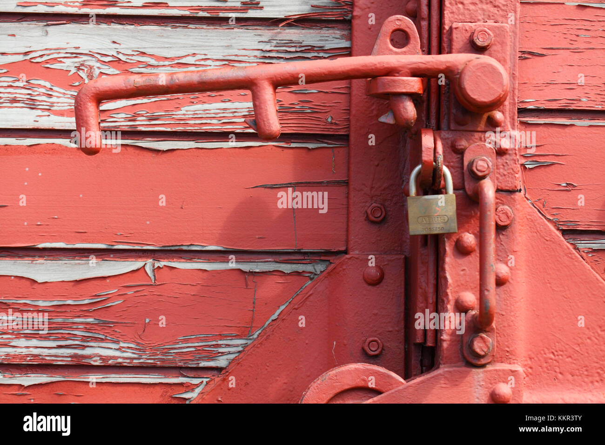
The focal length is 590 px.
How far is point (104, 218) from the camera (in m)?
0.683
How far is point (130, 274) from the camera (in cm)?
68.5
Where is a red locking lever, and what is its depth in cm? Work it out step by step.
Location: (265, 79)
Edges: (78, 100), (501, 67)
Apparent span = √((501 - 78)² + (100 - 67)²) = 424 px
True span ≈ 40.8 cm
Depth = focal length · true span / apparent span = 590 · 40.8 / 424 = 56.8 cm
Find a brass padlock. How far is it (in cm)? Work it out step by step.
Location: (432, 208)
Edges: (433, 164), (433, 233)
Apparent span = 233 - 164 = 69 px
True span ≈ 6.8 cm
Depth = focal length · true span / apparent span = 590 · 6.8 / 69 = 58.1 cm
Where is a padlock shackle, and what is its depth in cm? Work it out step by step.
Location: (445, 178)
Edges: (409, 179), (451, 180)
Apparent span = √((451 - 409)² + (180 - 179)²) = 42 px
True span ≈ 4.1 cm
Depth = focal length · true span / apparent span = 590 · 4.1 / 42 = 57.6 cm
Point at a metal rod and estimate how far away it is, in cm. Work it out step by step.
Location: (487, 253)
Edges: (486, 328), (487, 179)
Apparent span = √((487 - 486)² + (328 - 179)²) = 149 px
True span ≈ 14.3 cm
Depth = focal length · true span / apparent span = 590 · 14.3 / 149 = 56.6 cm
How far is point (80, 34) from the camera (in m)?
0.686
